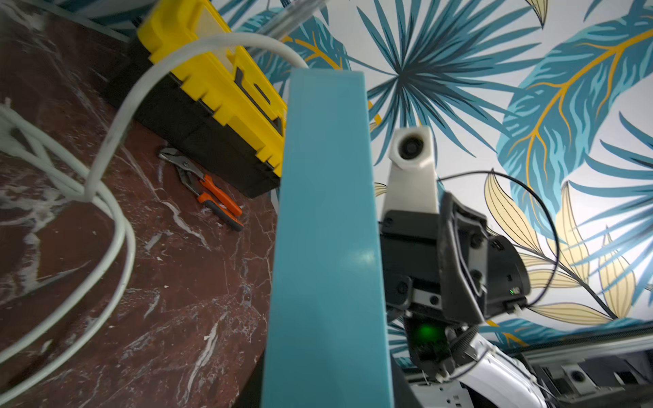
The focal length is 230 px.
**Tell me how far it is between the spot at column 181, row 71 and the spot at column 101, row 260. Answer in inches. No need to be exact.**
10 inches

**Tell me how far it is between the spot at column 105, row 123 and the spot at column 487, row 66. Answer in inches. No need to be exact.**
29 inches

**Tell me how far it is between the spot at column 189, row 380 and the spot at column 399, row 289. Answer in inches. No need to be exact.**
14 inches

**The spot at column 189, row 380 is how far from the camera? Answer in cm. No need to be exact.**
33 centimeters

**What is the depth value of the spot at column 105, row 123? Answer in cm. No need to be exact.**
34 centimeters

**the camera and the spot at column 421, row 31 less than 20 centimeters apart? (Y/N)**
N

